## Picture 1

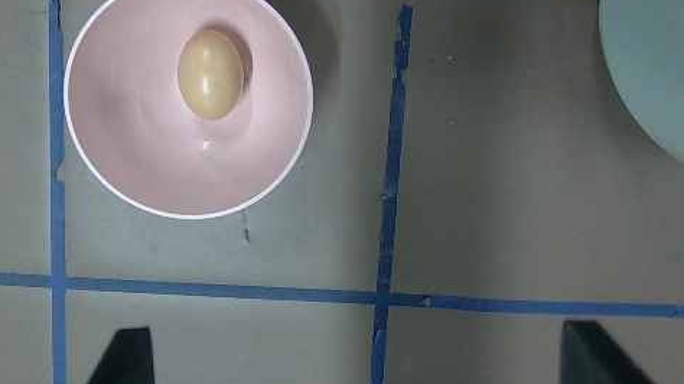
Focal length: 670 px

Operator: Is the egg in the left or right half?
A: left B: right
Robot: A: left
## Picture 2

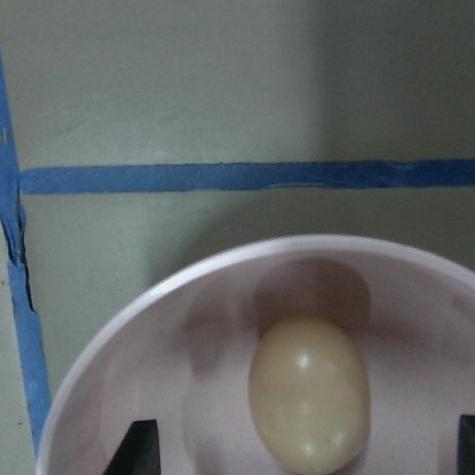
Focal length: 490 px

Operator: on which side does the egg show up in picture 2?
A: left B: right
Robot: B: right
